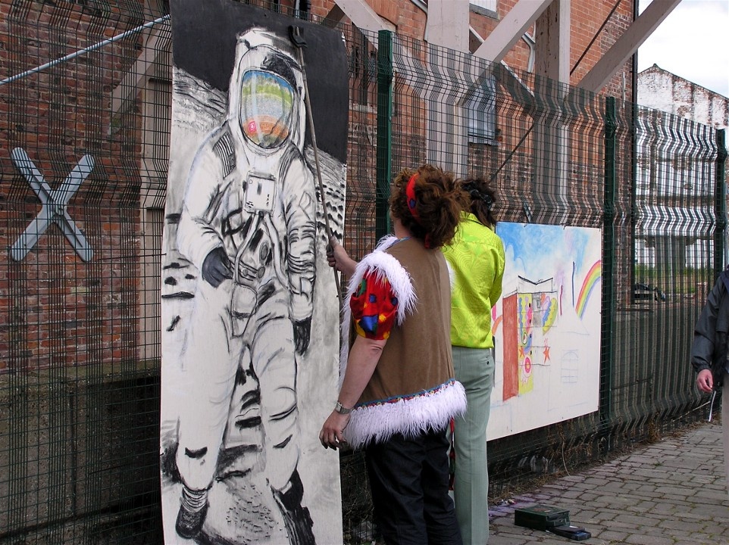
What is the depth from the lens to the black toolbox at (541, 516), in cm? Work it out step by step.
Edge pixels: (514, 514), (569, 521)
Real size parallel to the image plane: about 34.5 cm
Size in pixels = sqrt((569 - 514)^2 + (521 - 514)^2) = 55 px
Focal length: about 840 px
Depth = focal length * real size / size in pixels = 840 * 34.5 / 55 = 526.9 cm
